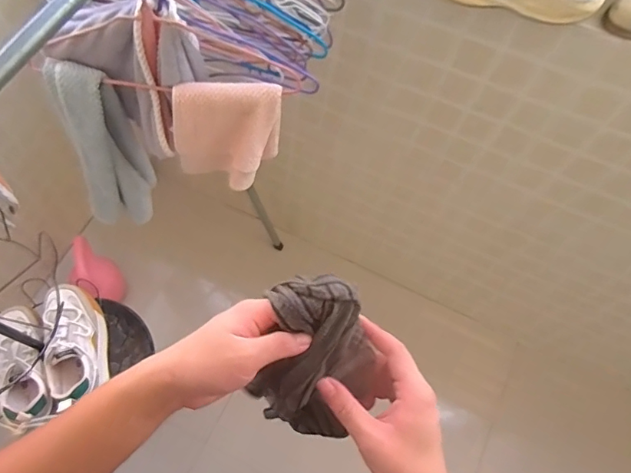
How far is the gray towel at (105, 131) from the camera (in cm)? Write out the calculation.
Edges: (76, 63), (135, 223)
True size ~ 32.7 cm
Size in pixels = sqrt((135 - 76)**2 + (223 - 63)**2) = 171 px
Focal length ~ 480 px
Distance from the camera = focal length * true size / size in pixels = 480 * 32.7 / 171 = 91.8 cm
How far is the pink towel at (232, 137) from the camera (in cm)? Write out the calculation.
Edges: (172, 136), (279, 136)
True size ~ 18.2 cm
Size in pixels = 279 - 172 = 107 px
Distance from the camera = focal length * true size / size in pixels = 480 * 18.2 / 107 = 81.6 cm
